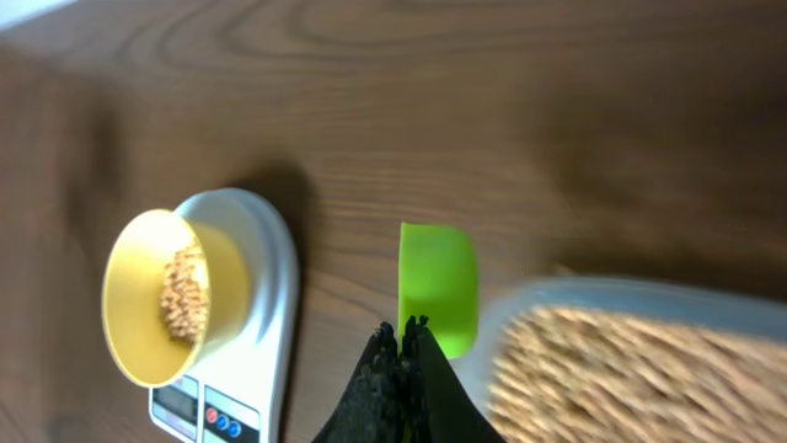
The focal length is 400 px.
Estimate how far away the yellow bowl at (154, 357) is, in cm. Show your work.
True size ≈ 11.9 cm
Edge pixels: (104, 335), (232, 243)
Size in pixels = √((232 - 104)² + (335 - 243)²) = 158 px
Depth = focal length × true size / size in pixels = 400 × 11.9 / 158 = 30.1 cm
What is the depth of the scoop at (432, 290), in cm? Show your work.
True size ≈ 2.3 cm
Edge pixels: (398, 290), (477, 291)
Size in pixels = √((477 - 398)² + (291 - 290)²) = 79 px
Depth = focal length × true size / size in pixels = 400 × 2.3 / 79 = 11.6 cm
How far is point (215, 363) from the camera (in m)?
0.321
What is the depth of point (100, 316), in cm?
45.6
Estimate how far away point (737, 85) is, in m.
0.195
